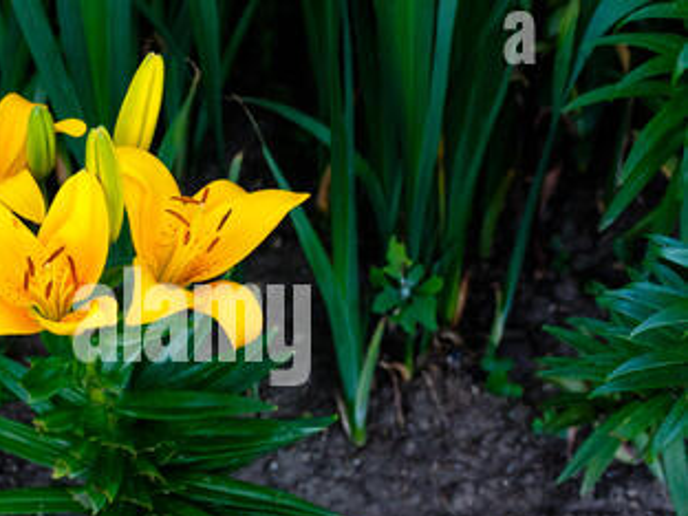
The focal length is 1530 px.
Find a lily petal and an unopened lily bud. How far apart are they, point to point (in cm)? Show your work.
Lily petal: pixel (148, 206), depth ≈ 95.5 cm
Unopened lily bud: pixel (106, 175), depth ≈ 91.0 cm
Gap in the image plane ≈ 2.8 cm
Depth gap = 95.5 − 91.0 = 4.5 cm
Distance = √(gap in the image plane² + depth gap²) = √(2.8² + 4.5²) = 5.3 cm
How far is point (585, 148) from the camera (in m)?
1.471
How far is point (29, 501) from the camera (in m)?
1.224
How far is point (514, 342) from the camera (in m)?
1.492
